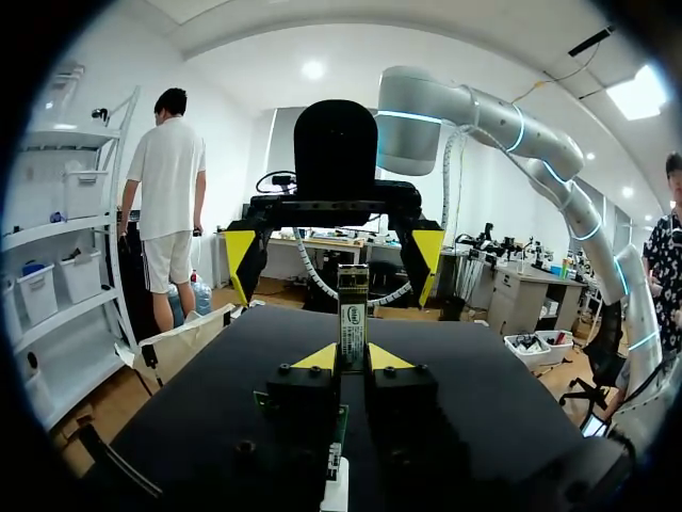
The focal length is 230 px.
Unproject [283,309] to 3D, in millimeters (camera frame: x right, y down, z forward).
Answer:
(-185, 134, 585)

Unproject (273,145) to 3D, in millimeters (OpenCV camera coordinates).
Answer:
(-1138, -1677, 2814)

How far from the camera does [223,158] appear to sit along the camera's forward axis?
2254 mm

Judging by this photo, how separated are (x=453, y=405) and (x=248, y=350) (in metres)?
0.388

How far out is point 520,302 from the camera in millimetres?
1445

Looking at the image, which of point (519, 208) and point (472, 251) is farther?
point (519, 208)

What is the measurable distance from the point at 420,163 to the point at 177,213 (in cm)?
115.1

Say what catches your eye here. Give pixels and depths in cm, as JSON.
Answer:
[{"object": "optical module", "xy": [352, 309], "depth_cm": 11.0}]

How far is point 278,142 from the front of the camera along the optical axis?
110.26 inches

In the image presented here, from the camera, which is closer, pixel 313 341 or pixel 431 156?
pixel 431 156

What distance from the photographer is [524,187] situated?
2.420 m

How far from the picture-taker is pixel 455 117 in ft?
0.839

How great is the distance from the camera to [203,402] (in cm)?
22.7

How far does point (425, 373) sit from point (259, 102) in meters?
3.507

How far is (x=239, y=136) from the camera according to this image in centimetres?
244.7

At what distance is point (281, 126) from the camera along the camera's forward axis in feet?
9.017

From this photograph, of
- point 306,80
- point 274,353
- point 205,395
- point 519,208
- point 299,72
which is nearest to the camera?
point 205,395

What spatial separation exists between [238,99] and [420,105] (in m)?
3.166
